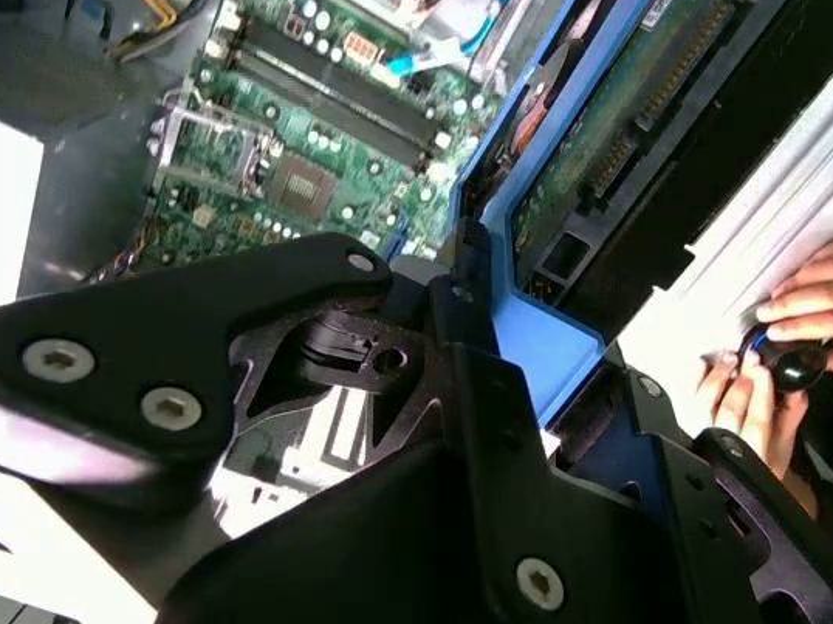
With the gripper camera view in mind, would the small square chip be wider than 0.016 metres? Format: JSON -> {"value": true}
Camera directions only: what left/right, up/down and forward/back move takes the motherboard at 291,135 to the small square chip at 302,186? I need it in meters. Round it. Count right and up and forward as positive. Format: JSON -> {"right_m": 0.00, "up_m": -0.03, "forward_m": 0.02}
